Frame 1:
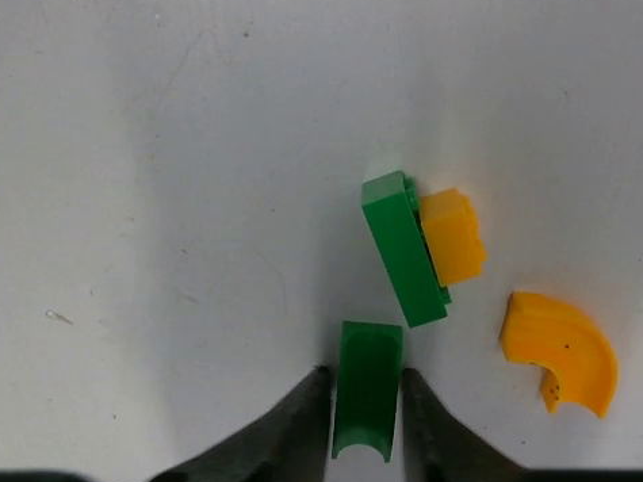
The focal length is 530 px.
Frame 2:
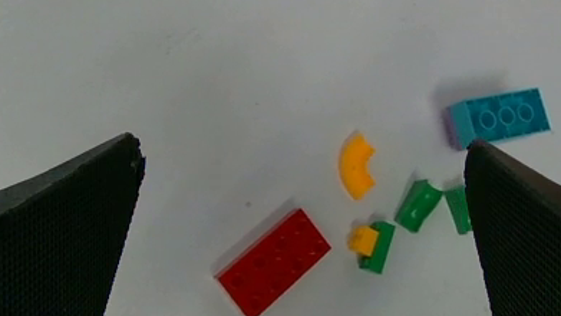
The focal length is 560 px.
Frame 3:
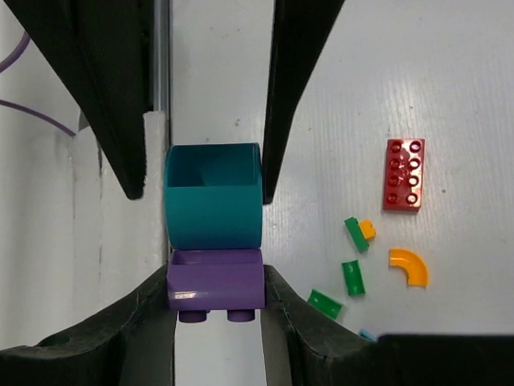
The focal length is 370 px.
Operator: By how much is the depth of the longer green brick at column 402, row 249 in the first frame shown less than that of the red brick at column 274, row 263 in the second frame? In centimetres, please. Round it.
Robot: 22
